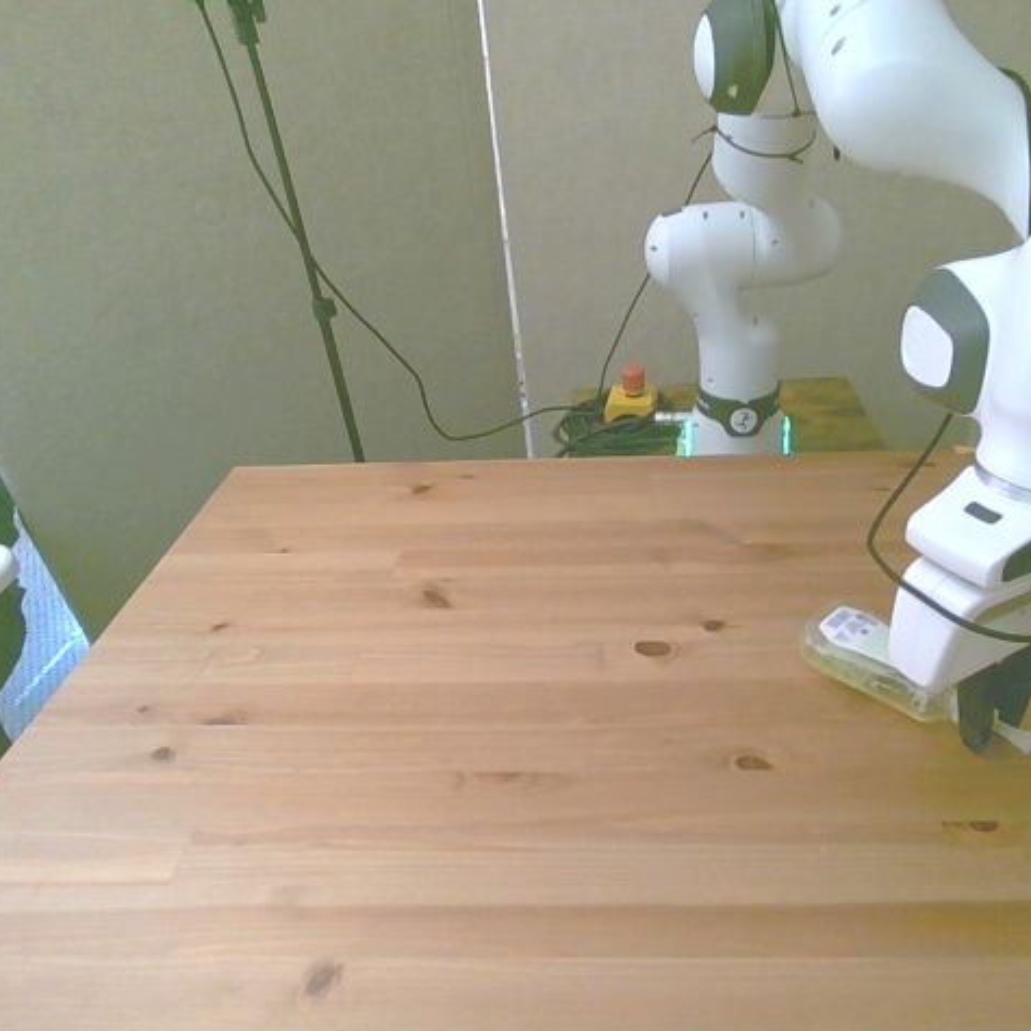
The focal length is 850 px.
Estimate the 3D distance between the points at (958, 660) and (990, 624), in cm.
3.0
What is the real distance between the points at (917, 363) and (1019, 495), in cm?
11.2
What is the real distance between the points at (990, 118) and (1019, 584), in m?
0.337
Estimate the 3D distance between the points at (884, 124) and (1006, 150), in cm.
8.7
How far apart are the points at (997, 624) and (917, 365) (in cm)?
16.8
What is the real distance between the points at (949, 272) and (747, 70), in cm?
32.4
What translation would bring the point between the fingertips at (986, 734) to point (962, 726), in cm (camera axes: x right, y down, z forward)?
-2.1, -0.9, -1.0
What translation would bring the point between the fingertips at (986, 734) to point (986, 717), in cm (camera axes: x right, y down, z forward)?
-1.5, -2.1, -3.5
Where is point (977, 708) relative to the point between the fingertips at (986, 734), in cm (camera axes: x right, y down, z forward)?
-2.1, -2.6, -3.4
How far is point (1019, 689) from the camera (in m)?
0.587
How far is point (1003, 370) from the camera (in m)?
0.469
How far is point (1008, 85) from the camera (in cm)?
59.9
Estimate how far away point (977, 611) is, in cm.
50.3
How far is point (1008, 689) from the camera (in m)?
0.595
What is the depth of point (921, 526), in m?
0.497
